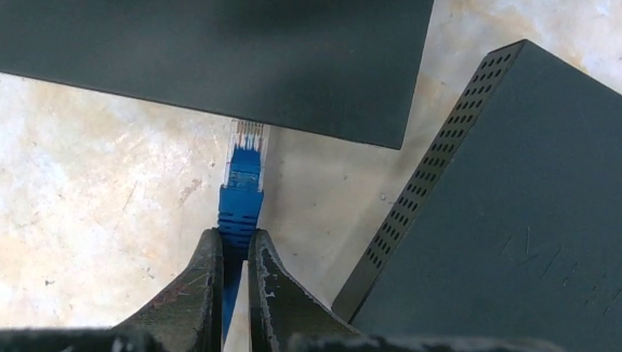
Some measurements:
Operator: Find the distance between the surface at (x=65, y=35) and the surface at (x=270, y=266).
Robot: around 9cm
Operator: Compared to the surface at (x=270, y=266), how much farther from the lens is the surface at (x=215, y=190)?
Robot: around 5cm
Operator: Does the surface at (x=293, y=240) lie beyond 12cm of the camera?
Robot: yes
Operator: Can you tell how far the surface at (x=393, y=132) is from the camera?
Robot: around 13cm
